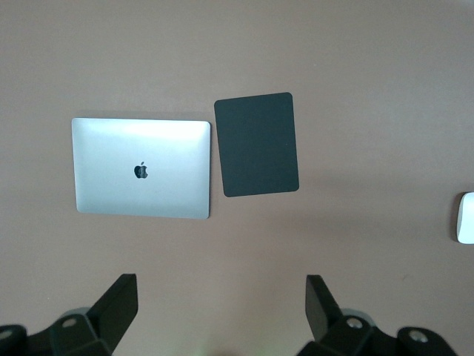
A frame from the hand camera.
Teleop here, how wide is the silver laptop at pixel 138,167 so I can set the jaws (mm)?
208

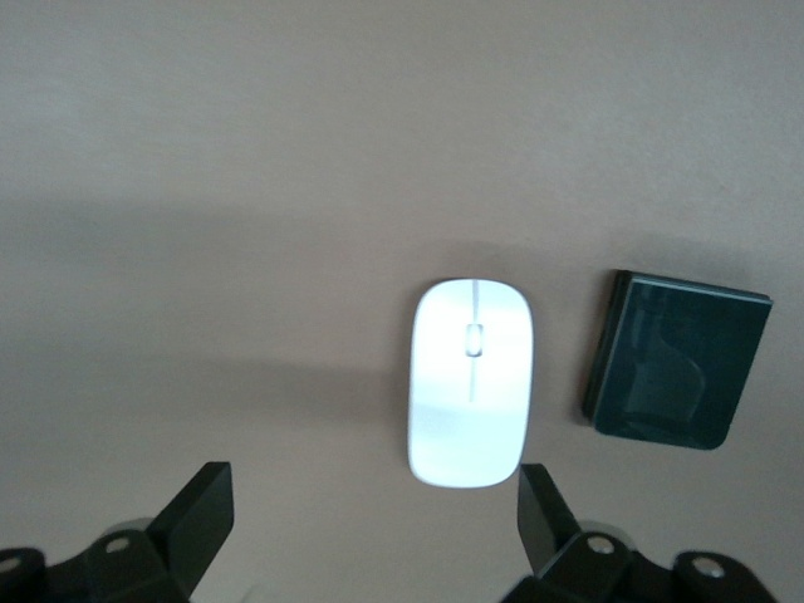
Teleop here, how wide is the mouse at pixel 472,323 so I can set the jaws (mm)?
57

